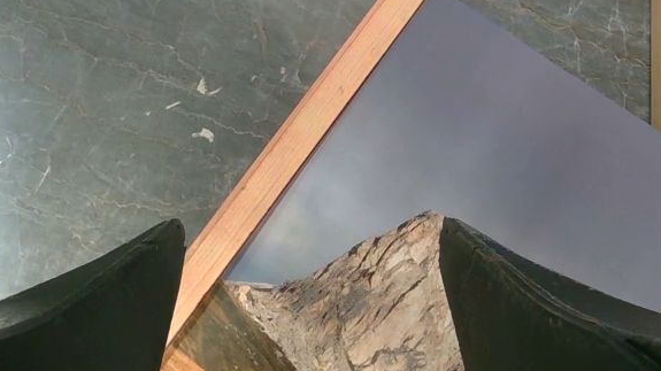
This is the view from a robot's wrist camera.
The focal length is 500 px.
- sensor-to-brown backing board located at (216, 246) distance: 22.4 centimetres
- the brown backing board located at (216, 246) lateral offset from the fingertips: 4.3 centimetres to the left
